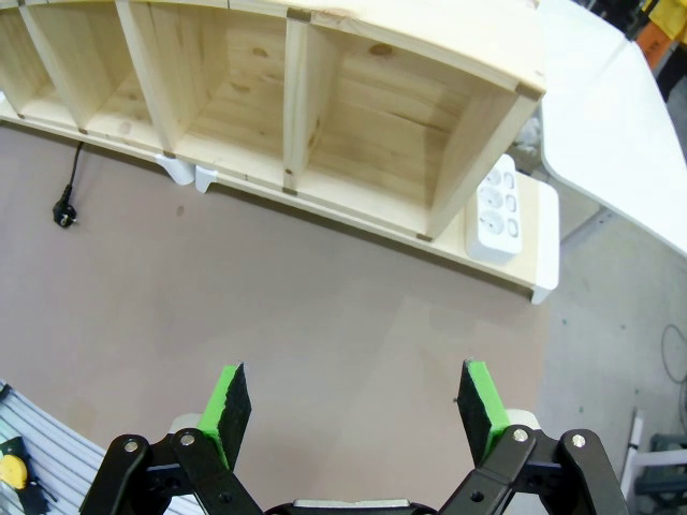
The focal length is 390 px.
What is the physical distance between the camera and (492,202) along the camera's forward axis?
51.7 cm

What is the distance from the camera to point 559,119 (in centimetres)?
77.1

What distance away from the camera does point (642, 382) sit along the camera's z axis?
5.001 feet

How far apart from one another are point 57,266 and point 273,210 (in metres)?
0.35

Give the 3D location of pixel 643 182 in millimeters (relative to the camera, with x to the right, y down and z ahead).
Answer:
(744, -206, 751)

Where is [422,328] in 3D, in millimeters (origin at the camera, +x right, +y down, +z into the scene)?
(108, 87, 529)

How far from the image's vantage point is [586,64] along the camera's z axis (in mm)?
924

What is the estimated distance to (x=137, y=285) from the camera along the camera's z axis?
1.613 feet

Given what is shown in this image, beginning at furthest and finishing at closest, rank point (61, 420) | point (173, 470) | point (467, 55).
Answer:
point (61, 420), point (467, 55), point (173, 470)

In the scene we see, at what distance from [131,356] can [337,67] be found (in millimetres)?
470

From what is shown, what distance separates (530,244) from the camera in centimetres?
54.7

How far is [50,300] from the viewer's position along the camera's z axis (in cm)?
46.0

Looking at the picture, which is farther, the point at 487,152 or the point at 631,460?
the point at 631,460

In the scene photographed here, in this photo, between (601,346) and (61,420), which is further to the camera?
(601,346)

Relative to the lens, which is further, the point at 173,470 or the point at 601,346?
the point at 601,346

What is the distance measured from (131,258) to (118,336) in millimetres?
115

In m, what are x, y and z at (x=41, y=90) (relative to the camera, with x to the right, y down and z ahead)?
(-0.576, -0.334, 0.525)

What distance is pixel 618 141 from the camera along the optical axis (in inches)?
31.28

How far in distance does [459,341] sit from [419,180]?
23.5 cm

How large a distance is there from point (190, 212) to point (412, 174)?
1.079ft

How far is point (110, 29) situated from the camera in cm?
45.2

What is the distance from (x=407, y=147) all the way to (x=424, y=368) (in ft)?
1.04

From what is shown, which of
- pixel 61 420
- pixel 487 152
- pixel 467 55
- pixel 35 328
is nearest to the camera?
pixel 467 55
